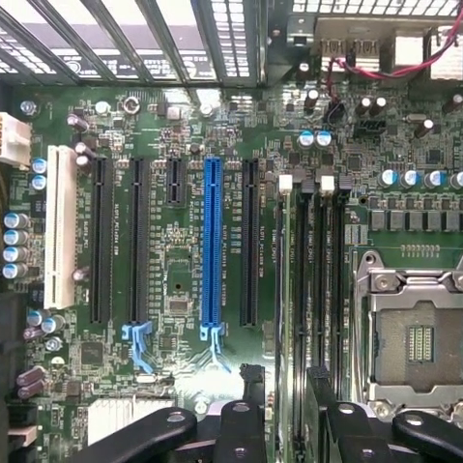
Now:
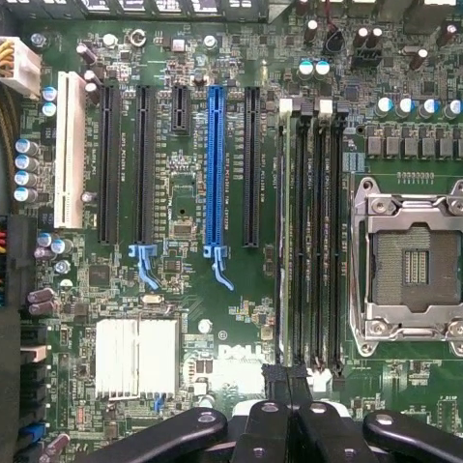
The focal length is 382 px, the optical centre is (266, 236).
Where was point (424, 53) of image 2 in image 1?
[430, 124]
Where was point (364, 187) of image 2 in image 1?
[367, 260]
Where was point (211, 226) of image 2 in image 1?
[207, 303]
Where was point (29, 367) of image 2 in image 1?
[18, 453]
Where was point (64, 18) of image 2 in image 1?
[55, 85]
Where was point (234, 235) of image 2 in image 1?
[232, 311]
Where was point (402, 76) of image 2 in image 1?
[407, 144]
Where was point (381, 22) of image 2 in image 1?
[384, 88]
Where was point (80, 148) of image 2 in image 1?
[71, 223]
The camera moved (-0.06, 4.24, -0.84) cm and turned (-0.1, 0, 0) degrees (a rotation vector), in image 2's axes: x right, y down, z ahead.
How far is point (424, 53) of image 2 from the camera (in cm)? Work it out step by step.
Match in image 1: (430, 124)
Lens distortion: small
Without the rotation = (430, 124) rotated by (0.1, 0, 0) degrees = (430, 123)
Parallax in y = 123 − 53 = 70 px
Pixels from centre = 123 − 236 = -113 px
Depth = (focal length × move down − pixels from centre × move ahead) ÷ parallax = (382 × 4.24 − (-113) × (-0.84)) ÷ 70 = (1619.68 − 94.92) ÷ 70 = 1524.76 ÷ 70 = 21.8 cm
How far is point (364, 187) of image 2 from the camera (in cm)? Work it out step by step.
Match in image 1: (367, 260)
Lens distortion: small
Without the rotation = (367, 260) rotated by (0.1, 0, 0) degrees = (367, 259)
Parallax in y = 259 − 187 = 72 px
Pixels from centre = 259 − 236 = 23 px
Depth = (focal length × move down − pixels from centre × move ahead) ÷ parallax = (382 × 4.24 − 23 × (-0.84)) ÷ 72 = (1619.68 − (-19.32)) ÷ 72 = 1639 ÷ 72 = 22.8 cm
